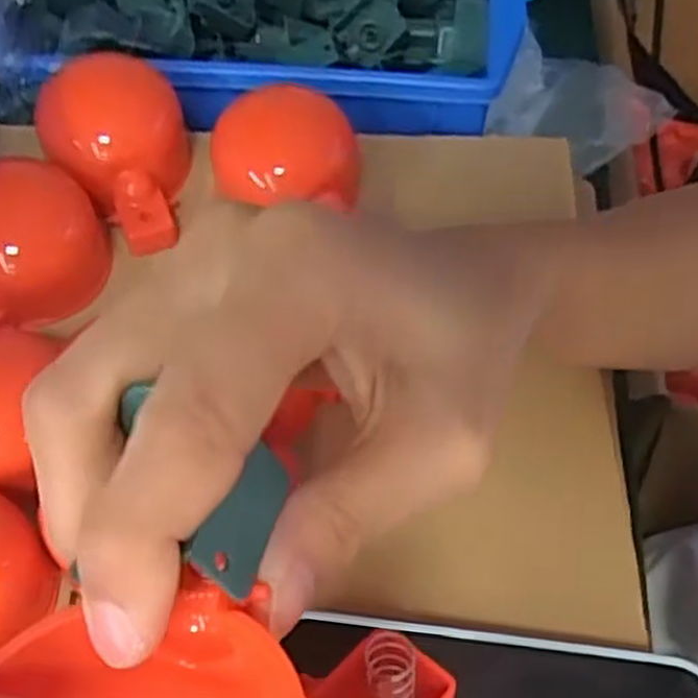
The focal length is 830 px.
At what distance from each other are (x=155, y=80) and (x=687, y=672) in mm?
312

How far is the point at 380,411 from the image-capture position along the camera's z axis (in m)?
0.160

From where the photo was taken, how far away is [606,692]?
0.253 m

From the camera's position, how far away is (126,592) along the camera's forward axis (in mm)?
113

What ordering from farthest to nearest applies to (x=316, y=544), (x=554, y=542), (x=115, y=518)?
(x=554, y=542), (x=316, y=544), (x=115, y=518)

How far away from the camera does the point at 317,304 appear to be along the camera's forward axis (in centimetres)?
13.9

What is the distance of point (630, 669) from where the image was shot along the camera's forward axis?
257 millimetres

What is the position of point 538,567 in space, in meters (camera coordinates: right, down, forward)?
(0.068, 0.079, 0.285)

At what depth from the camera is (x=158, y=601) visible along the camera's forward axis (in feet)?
0.373

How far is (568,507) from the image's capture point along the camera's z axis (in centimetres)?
29.6

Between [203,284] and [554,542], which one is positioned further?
[554,542]

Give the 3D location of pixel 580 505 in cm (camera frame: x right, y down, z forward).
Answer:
(8.5, 5.9, 29.7)

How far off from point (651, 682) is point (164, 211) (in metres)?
0.263

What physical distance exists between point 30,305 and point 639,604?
0.259m

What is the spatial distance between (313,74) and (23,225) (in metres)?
0.143

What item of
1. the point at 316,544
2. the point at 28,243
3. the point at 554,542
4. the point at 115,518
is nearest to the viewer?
the point at 115,518

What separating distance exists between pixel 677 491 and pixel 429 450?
0.400 metres

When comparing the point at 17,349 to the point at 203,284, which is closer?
the point at 203,284

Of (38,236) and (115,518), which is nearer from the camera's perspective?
(115,518)

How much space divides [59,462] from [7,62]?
1.027 ft

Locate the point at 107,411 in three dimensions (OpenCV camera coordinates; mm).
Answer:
(-40, 11, 138)

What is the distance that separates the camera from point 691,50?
2.406 feet

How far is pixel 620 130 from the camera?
49.6cm
